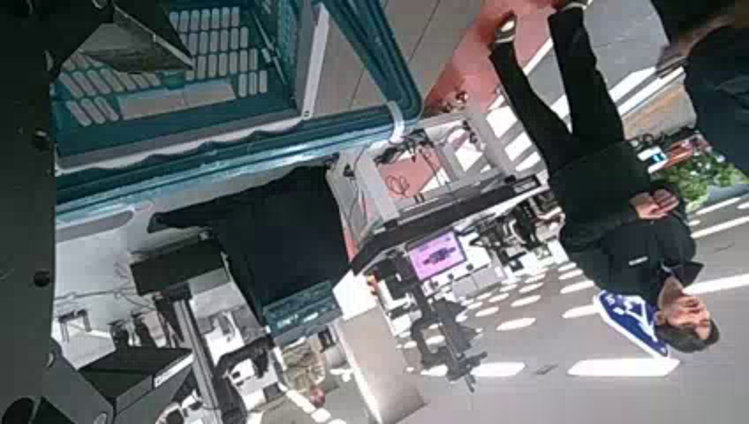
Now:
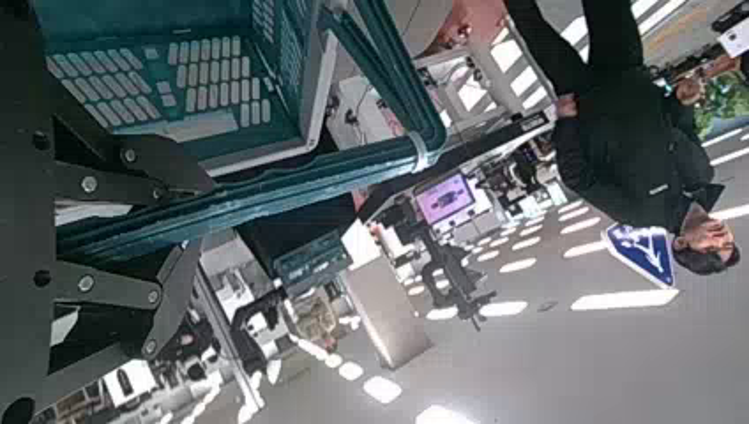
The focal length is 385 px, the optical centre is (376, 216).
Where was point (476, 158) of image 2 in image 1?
[469, 216]
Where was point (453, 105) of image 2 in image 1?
[450, 164]
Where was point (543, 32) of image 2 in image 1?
[530, 101]
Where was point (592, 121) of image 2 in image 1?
[580, 188]
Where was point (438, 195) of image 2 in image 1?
[430, 251]
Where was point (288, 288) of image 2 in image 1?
[276, 337]
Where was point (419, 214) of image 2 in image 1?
[411, 270]
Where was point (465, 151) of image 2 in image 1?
[459, 209]
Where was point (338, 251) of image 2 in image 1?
[328, 302]
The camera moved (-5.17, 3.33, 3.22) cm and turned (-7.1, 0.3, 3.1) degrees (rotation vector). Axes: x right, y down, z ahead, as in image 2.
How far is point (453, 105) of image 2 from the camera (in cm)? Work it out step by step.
In image 1: (450, 164)
Lens distortion: small
Corrected for the turn = (450, 164) rotated by (7.1, -0.3, -3.1) degrees = (445, 110)
Shift in x = 445 − 453 = -8 px, too small to triangulate
Estimated depth ≈ 274.1 cm
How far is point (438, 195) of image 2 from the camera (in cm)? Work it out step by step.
In image 1: (430, 251)
Lens distortion: small
Corrected for the turn = (430, 251) rotated by (7.1, -0.3, -3.1) degrees = (428, 200)
Shift in x = 428 − 438 = -10 px
Pixels from centre = 428 − 376 = 52 px
Depth = (focal length × move right − pixels from centre × move ahead) / shift = (385 × (-5.17) − 52 × 3.22) / (-10) = (-1990.45 − 167.44) / (-10) = -2157.89 / (-10) = 215.8 cm
